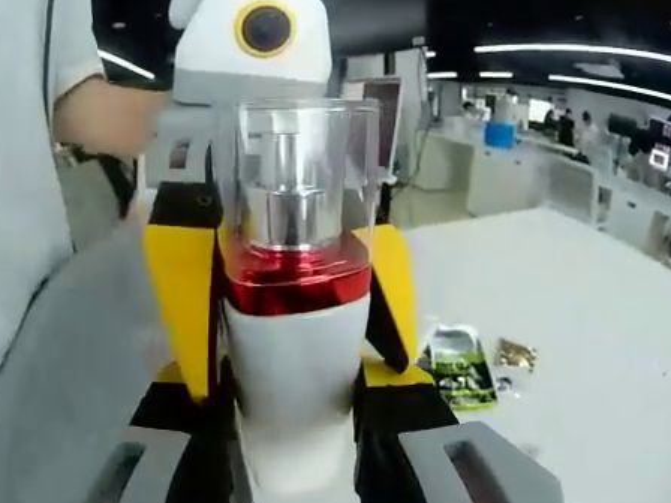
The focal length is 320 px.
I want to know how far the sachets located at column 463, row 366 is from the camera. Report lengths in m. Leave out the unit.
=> 0.378
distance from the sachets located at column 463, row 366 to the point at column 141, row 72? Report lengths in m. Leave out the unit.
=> 5.142
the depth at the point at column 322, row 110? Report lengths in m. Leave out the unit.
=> 0.062
